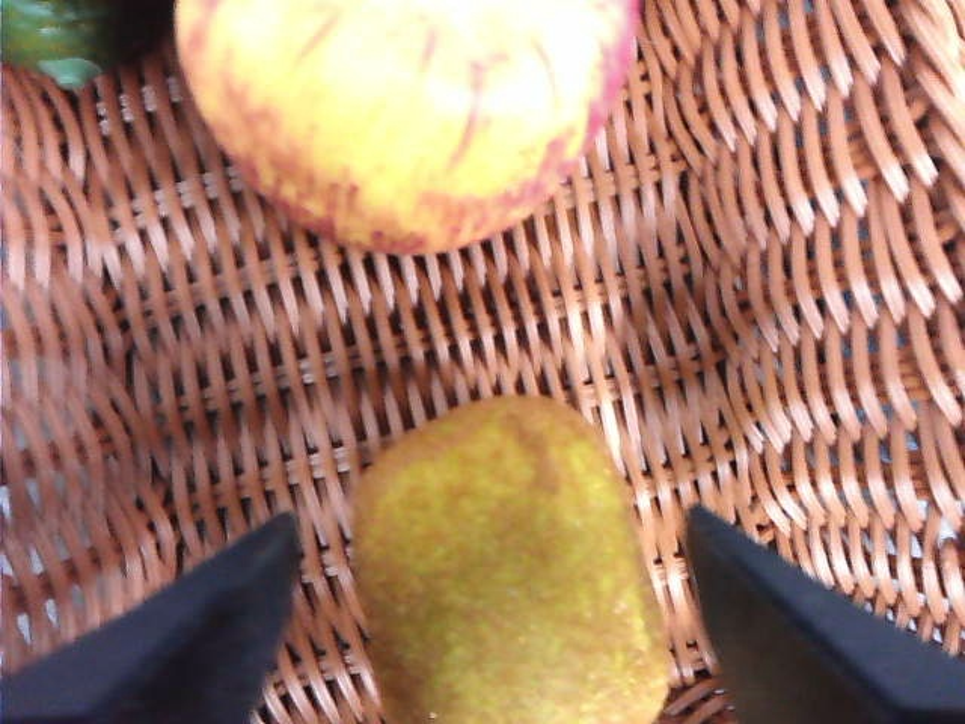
[request] Is the red-yellow apple less than 10 centimetres away from the gripper tips or not?
A. Yes B. No
[reply] A
[request] Could you work out how far sideways the hand has to go to line up with the yellow-brown fruit (centimetres)?
[reply] 0.1 centimetres right
